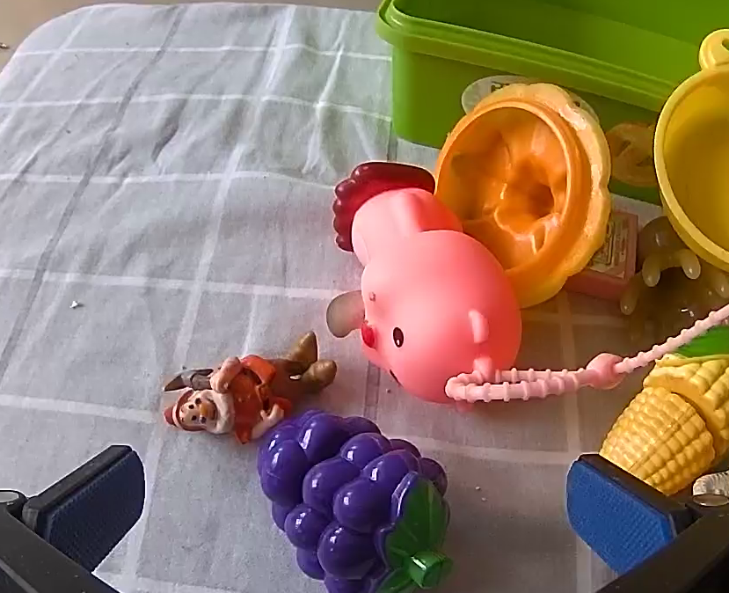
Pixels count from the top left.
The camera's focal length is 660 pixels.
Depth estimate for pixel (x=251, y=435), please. around 20.3 centimeters
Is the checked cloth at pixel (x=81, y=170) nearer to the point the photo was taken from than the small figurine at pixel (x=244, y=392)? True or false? false
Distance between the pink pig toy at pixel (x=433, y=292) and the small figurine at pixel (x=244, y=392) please around 6.6 centimeters
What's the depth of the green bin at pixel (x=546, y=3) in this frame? around 38.9 centimeters
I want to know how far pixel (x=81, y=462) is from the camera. around 20.2 centimeters
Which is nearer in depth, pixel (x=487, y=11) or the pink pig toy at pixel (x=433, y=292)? the pink pig toy at pixel (x=433, y=292)
